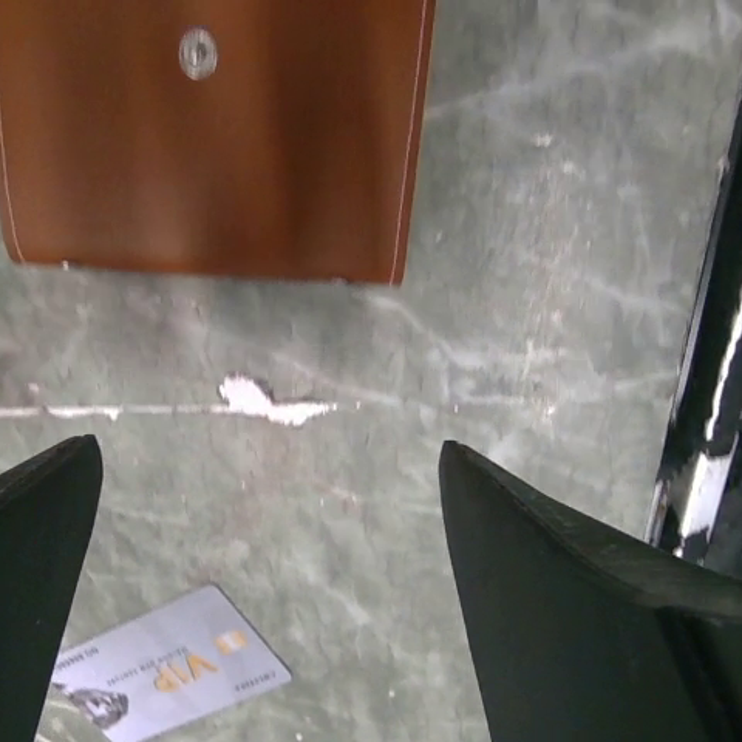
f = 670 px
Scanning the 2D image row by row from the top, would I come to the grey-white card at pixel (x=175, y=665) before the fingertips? No.
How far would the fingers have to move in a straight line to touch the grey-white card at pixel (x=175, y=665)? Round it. Around 6in.
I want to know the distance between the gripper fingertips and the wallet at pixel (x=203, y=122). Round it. Around 3in.
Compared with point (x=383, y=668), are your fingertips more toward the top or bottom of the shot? Top.
